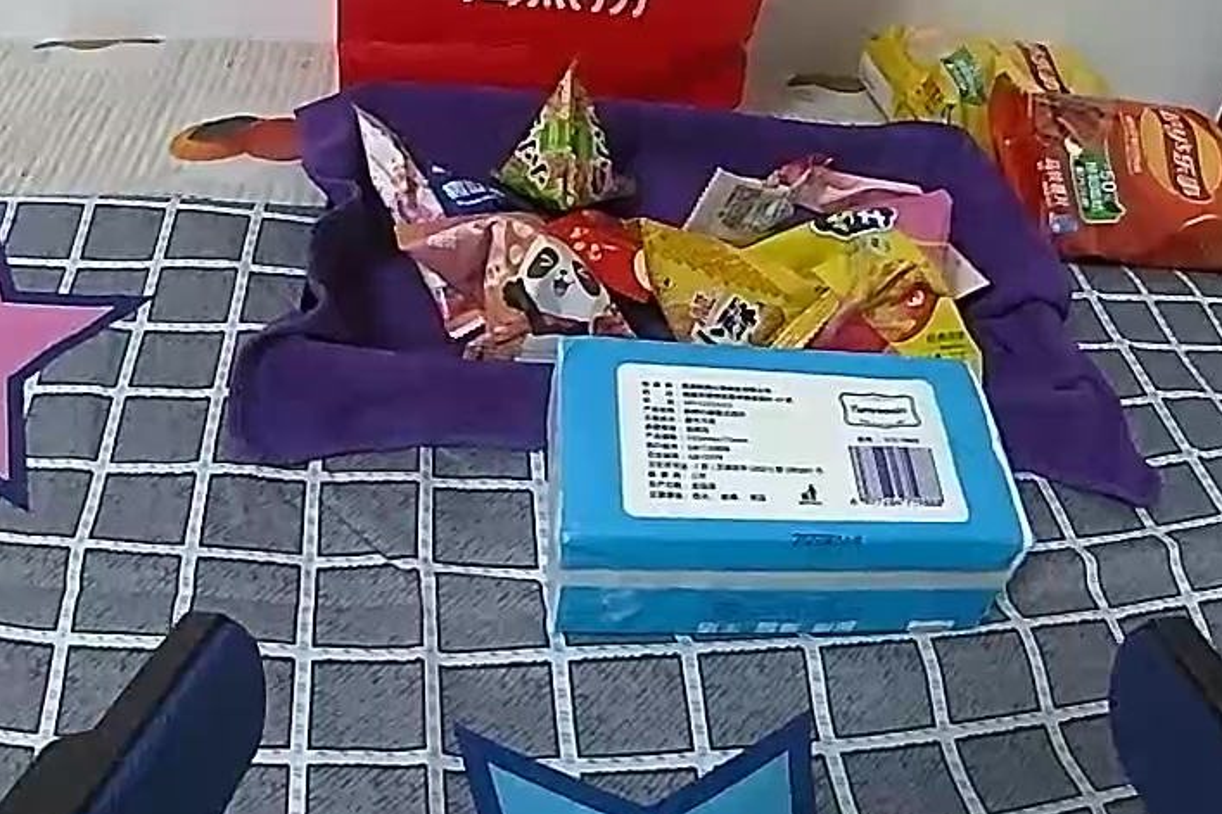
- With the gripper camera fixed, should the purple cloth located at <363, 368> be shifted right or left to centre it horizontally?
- right
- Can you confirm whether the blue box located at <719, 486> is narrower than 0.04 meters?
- no
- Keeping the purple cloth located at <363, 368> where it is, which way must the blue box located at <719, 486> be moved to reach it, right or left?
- left
